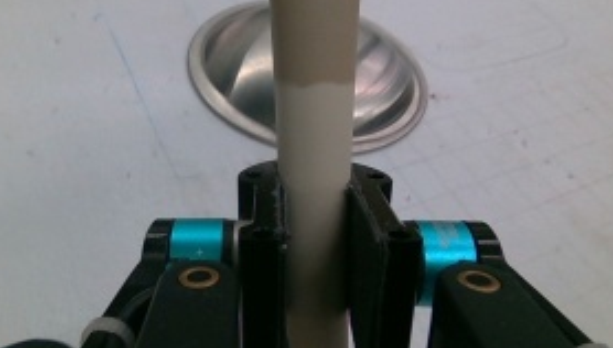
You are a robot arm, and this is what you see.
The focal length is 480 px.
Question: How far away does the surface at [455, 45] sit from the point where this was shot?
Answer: 13.8 in, roughly.

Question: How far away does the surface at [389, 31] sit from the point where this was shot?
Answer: 13.6 in, roughly.

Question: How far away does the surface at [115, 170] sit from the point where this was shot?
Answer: 8.7 in, roughly.

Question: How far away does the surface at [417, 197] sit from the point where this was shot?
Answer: 9.8 in, roughly.

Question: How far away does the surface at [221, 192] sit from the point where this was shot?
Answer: 8.9 in, roughly.

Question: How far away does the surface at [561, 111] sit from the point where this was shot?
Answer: 12.6 in, roughly.

